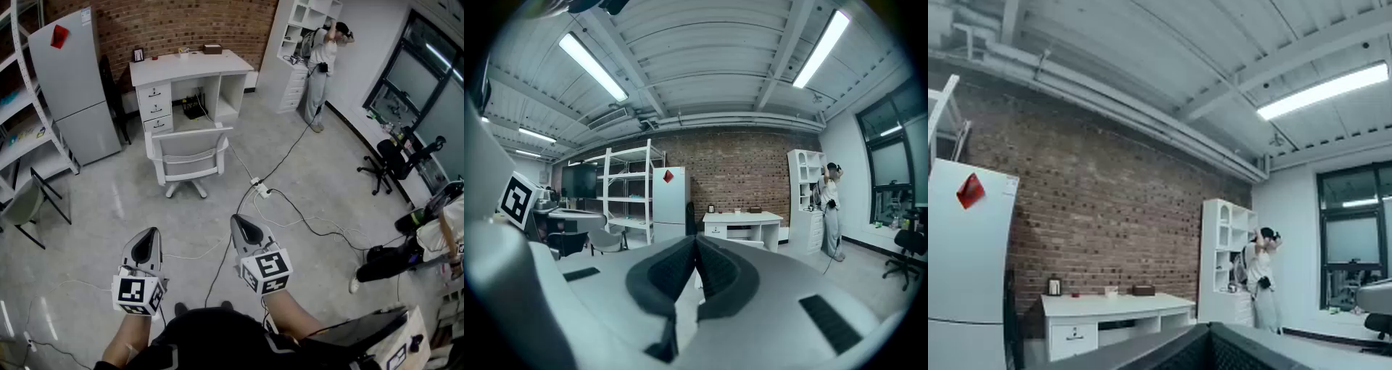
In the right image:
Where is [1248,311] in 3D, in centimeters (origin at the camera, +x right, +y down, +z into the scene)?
(95.5, 140.7, 199.6)

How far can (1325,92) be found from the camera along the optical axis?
4.555 feet

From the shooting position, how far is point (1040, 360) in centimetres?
135.1

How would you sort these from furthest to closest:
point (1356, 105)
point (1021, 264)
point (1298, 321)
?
point (1298, 321)
point (1356, 105)
point (1021, 264)

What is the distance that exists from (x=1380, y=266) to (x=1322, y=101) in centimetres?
227.8

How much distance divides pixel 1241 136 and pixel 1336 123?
1.301 metres

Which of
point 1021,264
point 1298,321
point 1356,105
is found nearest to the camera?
point 1021,264

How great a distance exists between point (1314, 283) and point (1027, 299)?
3.366 meters

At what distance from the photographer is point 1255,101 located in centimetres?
219.7

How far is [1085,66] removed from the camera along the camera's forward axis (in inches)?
81.45

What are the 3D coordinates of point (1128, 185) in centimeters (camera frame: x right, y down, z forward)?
(-32.8, 0.4, 228.4)

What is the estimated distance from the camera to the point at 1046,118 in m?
1.949

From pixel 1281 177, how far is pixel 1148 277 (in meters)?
2.613

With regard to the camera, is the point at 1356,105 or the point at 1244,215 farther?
the point at 1244,215

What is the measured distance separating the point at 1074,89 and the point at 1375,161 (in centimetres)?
381.1

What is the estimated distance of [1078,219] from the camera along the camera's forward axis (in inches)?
75.82

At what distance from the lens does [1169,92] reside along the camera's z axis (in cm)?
237.0

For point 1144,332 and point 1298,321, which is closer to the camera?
point 1144,332

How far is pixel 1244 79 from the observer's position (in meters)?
1.803

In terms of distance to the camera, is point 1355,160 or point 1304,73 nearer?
point 1304,73

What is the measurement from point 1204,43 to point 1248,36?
0.372 metres

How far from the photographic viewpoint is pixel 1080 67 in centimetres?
206.6

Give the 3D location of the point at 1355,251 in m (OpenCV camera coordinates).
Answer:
(2.698, 0.851, 2.137)
